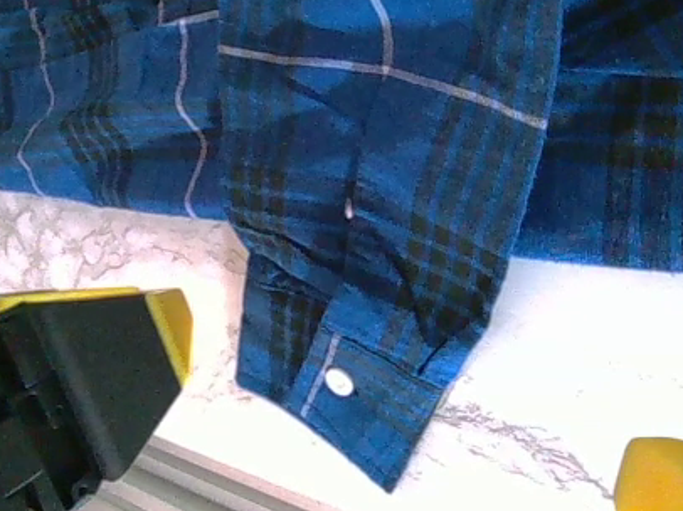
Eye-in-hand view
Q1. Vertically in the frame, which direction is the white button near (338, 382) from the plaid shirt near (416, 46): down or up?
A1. Down

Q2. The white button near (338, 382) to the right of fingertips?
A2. Yes

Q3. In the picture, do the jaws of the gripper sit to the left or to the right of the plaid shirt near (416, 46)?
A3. Left

